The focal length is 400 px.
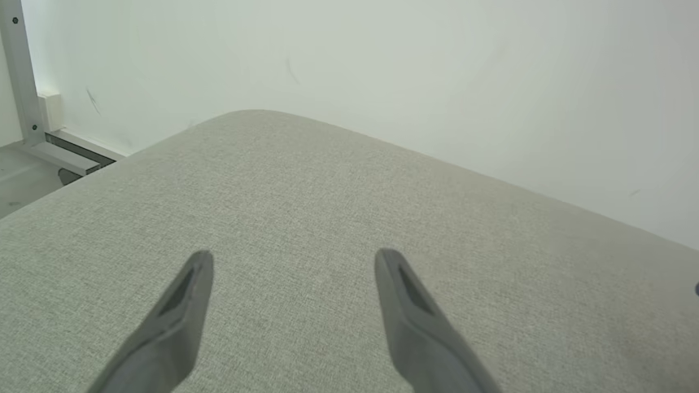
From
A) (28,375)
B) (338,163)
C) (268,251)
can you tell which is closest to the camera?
(28,375)

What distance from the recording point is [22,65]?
2.410ft

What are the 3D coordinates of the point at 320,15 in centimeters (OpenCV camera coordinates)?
(-5.0, -28.8, 67.2)

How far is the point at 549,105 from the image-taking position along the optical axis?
2.110ft

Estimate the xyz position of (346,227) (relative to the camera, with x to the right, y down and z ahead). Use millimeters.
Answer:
(-3, 25, 319)

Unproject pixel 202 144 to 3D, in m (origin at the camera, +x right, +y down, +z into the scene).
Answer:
(-0.160, -0.058, 0.421)

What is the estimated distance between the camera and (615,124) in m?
0.632

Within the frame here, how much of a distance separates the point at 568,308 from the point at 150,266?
29.5 cm

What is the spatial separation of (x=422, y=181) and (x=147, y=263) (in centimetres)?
28.8

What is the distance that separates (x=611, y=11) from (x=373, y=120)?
343mm

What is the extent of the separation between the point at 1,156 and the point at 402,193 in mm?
874

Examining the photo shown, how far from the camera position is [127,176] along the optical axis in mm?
338

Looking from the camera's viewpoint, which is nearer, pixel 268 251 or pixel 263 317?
pixel 263 317

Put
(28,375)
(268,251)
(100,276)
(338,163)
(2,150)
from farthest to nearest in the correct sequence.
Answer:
(2,150) → (338,163) → (268,251) → (100,276) → (28,375)

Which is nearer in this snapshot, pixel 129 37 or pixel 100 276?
pixel 100 276

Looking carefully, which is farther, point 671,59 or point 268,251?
point 671,59

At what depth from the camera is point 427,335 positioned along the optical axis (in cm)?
7.6

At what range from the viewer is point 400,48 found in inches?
26.08

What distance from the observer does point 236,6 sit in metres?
0.695

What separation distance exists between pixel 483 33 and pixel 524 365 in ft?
1.700

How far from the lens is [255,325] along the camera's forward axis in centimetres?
22.4

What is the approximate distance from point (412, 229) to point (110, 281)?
0.233m

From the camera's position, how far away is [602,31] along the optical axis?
59.7 cm
